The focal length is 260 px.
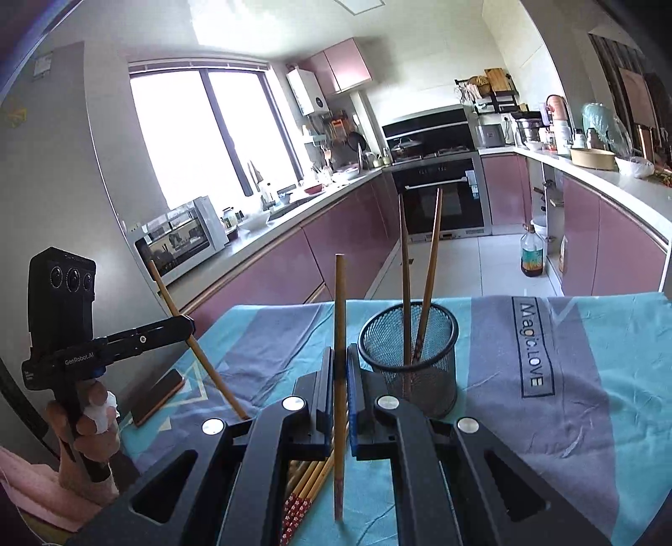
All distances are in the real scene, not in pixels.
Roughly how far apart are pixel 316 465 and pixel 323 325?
9.80 inches

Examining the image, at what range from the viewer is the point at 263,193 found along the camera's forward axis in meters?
1.591

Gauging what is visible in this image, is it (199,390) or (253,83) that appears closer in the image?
(199,390)

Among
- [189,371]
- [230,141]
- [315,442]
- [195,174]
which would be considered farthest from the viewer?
[230,141]

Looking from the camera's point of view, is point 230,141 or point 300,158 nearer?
point 230,141

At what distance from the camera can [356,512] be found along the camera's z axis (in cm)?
16.4

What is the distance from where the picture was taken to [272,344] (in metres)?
0.441

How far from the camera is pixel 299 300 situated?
3.755ft

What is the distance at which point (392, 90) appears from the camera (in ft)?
6.870

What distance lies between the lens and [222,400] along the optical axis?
1.141 ft

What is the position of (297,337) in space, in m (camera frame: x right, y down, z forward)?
(-0.069, 0.080, 0.433)

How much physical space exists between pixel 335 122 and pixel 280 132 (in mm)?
682

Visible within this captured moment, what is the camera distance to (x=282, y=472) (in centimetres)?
5.3

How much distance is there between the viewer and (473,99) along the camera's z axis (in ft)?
5.754

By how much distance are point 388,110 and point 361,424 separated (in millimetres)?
2999

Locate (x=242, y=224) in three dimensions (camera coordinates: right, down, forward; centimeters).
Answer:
(-47.2, -33.1, 119.2)

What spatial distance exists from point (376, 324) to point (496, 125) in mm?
2344

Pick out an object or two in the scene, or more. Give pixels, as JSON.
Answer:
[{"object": "black mesh cup", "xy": [420, 370]}]
